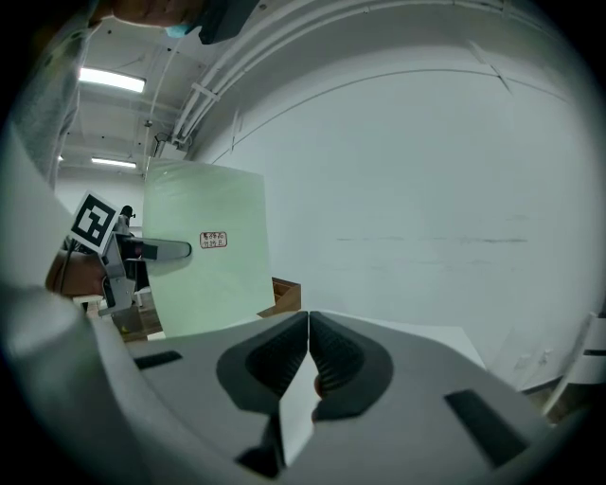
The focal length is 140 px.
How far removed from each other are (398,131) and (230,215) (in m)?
0.870

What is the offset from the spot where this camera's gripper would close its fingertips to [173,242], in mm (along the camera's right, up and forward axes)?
(-207, 49, 77)

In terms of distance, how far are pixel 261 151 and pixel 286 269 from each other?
3.361 feet

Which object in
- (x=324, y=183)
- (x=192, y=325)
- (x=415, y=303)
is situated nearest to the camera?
(x=192, y=325)

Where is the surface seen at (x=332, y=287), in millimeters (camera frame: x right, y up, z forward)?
(153, -265, 773)

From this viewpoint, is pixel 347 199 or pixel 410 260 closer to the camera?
pixel 410 260

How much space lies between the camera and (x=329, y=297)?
0.781m

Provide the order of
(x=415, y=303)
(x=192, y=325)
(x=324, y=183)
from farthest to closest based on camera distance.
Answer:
1. (x=324, y=183)
2. (x=415, y=303)
3. (x=192, y=325)

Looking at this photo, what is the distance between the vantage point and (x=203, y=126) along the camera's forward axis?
6.851ft

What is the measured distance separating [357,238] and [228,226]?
60.1 cm

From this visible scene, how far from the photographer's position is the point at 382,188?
2.061 ft

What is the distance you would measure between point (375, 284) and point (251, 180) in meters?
0.684

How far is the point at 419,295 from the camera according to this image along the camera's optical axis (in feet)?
1.751

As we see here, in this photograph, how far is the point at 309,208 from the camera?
851mm

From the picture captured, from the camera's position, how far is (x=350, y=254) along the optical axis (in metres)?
0.720

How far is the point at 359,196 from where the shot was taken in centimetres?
69.2

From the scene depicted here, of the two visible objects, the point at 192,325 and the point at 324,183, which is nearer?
the point at 192,325

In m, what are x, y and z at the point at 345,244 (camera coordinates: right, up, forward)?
(0.209, -0.023, 0.736)

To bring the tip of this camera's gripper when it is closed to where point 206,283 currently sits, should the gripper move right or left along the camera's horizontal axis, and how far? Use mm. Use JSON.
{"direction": "left", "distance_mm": 181}

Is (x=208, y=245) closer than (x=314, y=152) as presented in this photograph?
Yes

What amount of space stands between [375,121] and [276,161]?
72.5cm

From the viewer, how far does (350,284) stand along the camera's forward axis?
71.7cm

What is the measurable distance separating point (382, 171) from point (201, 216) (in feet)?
2.491

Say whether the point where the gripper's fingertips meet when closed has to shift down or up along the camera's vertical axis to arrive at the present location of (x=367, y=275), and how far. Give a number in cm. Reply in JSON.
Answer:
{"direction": "down", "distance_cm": 12.1}

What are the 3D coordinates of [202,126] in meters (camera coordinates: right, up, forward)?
(-2.139, 2.361, 2.091)

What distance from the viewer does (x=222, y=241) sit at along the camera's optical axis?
0.263 m

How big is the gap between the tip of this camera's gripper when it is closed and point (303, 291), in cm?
81.9
